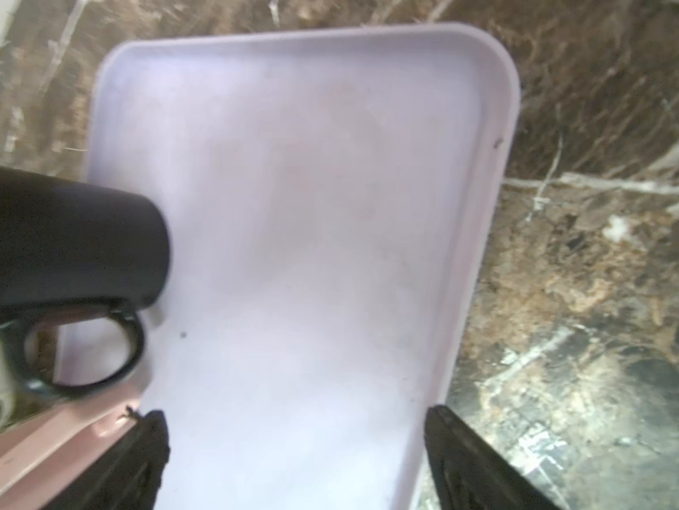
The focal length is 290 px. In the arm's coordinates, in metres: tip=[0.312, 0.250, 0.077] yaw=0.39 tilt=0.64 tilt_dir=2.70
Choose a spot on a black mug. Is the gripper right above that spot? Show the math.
Black mug: pixel (28, 250)
Where the gripper would land: (350, 358)
Offset right in the picture ≈ -0.126 m
Offset up in the picture ≈ 0.052 m
Picture right, in the arm's axes = (cos(yaw), sin(yaw)) = (cos(0.39), sin(0.39)) = (0.925, 0.380)
Picture up, in the arm's axes = (-sin(yaw), cos(yaw)) = (-0.380, 0.925)
Move = offset right · picture right + offset up · picture up = -0.126 · (0.925, 0.380) + 0.052 · (-0.380, 0.925) = (-0.136, 0.000) m
New position = tip + move = (0.312, 0.250) + (-0.136, 0.000) = (0.176, 0.250) m
Distance to move = √((-0.136)² + 0.000²) = 0.136 m
Lined up (within 0.02 m)? 0.136 ≥ 0.02, so no
